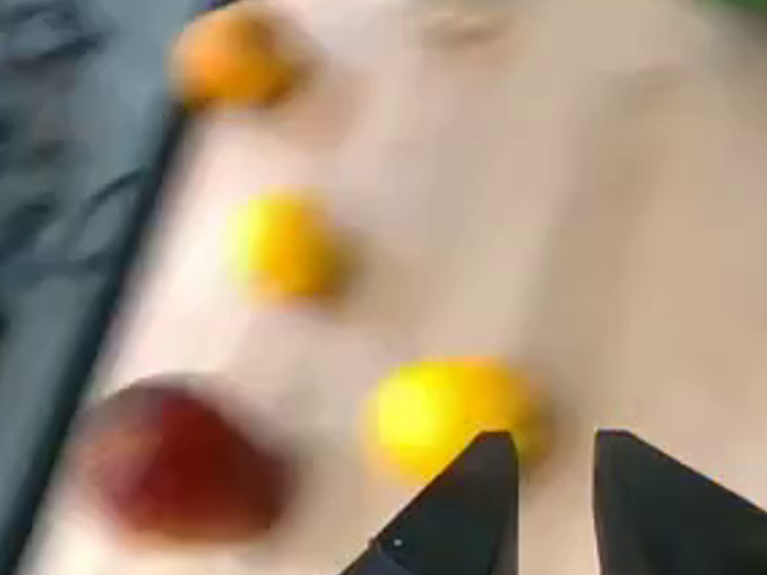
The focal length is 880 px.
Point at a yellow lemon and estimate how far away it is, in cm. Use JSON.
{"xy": [455, 400], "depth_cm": 33.1}
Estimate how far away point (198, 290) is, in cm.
52.7
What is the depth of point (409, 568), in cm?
7.1
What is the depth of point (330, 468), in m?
0.415
